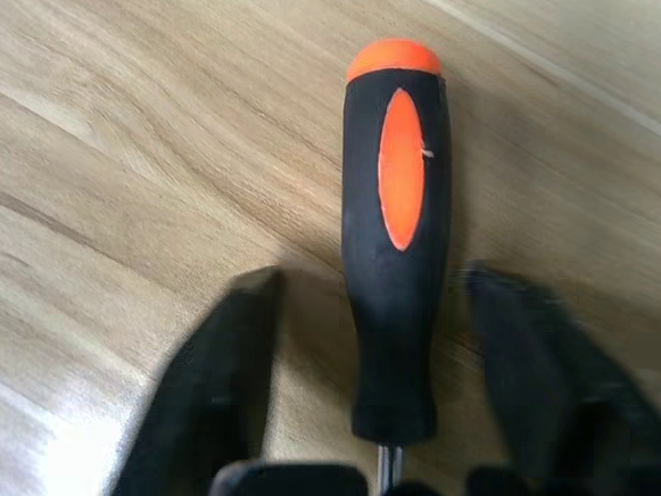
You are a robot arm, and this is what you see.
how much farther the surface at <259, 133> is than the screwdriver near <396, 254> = 2 centimetres
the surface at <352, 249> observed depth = 9 centimetres
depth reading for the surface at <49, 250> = 11 centimetres
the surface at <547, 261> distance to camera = 11 centimetres
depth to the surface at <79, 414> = 10 centimetres
